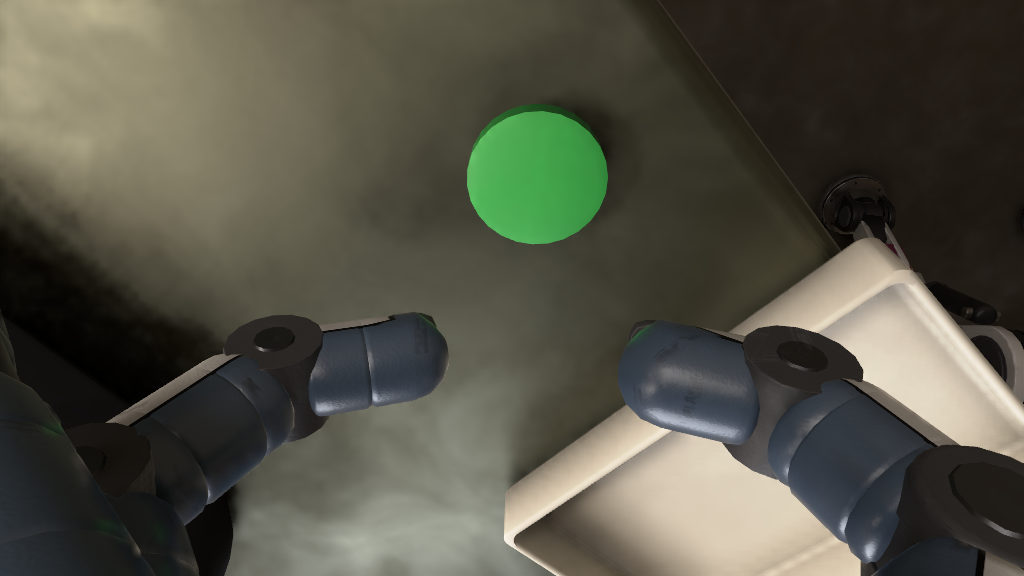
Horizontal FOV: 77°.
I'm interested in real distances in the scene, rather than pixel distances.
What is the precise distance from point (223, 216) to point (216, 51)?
5.4 centimetres

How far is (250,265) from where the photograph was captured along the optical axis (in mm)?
228

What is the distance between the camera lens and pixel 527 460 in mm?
275

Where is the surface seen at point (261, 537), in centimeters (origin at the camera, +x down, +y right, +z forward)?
(11.8, -11.8, 30.4)

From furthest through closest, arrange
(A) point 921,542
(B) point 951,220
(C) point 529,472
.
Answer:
(B) point 951,220, (C) point 529,472, (A) point 921,542

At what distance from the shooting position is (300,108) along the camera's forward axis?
19.9 cm

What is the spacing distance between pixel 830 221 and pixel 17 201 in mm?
1035

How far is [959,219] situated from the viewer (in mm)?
1025

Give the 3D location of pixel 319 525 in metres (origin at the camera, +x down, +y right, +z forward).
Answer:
(0.110, -0.089, 0.299)

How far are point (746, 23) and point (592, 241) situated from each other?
802 millimetres

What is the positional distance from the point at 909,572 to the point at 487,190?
152 millimetres

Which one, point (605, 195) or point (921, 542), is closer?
point (921, 542)

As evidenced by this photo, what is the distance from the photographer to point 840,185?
97.8cm

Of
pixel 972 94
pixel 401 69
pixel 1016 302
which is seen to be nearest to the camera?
pixel 401 69

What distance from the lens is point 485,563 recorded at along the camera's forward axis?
311 mm

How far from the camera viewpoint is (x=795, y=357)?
10.8 centimetres

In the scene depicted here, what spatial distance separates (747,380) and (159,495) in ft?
0.29

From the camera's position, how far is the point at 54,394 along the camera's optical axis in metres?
0.24

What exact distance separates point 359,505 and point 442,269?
0.429ft

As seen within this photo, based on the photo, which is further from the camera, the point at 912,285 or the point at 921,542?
the point at 912,285

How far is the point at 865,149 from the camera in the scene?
3.180 feet

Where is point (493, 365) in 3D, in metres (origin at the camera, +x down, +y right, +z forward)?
(0.030, -0.007, 0.249)

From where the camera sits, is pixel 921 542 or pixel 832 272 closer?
pixel 921 542
